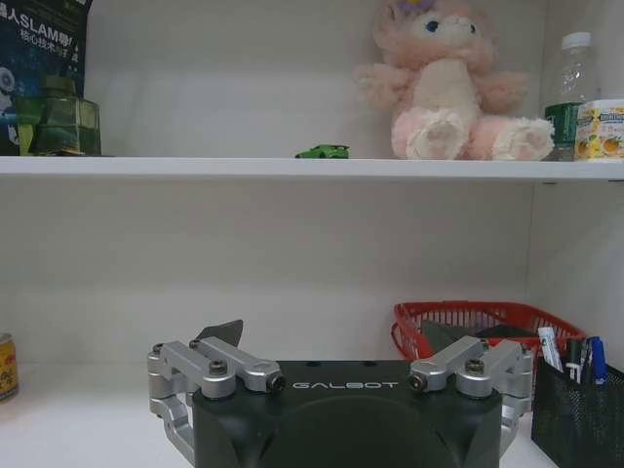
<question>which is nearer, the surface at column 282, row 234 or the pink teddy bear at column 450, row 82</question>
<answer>the pink teddy bear at column 450, row 82</answer>
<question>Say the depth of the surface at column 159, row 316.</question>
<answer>68.7 centimetres</answer>
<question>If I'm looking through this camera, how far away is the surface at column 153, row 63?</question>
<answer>63.7 centimetres</answer>
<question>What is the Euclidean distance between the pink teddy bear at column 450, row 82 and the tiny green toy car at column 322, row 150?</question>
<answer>21.5 centimetres</answer>
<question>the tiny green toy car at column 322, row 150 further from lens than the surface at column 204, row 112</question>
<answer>no</answer>
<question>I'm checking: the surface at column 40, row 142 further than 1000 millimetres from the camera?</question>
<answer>no</answer>
